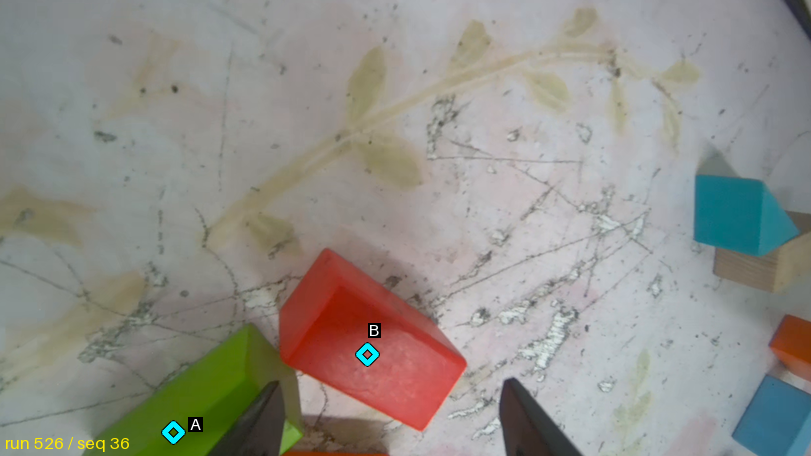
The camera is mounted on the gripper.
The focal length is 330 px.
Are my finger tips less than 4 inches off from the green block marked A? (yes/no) yes
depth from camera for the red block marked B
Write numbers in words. four inches
